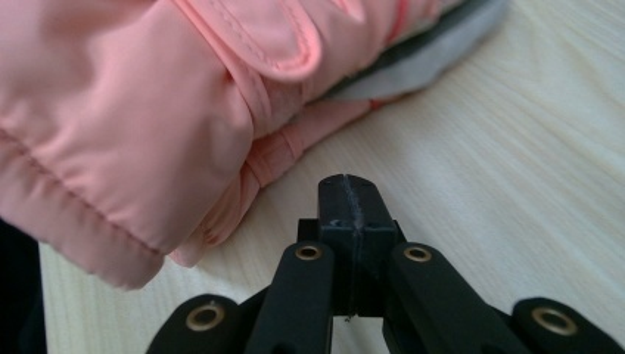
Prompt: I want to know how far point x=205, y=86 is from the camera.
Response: 0.09 metres.

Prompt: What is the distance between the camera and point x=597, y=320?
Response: 0.10 metres.

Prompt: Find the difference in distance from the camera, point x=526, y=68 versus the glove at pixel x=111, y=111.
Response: 0.06 metres.

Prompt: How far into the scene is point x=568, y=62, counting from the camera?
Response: 0.14 metres.

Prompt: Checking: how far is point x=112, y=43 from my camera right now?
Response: 0.09 metres.

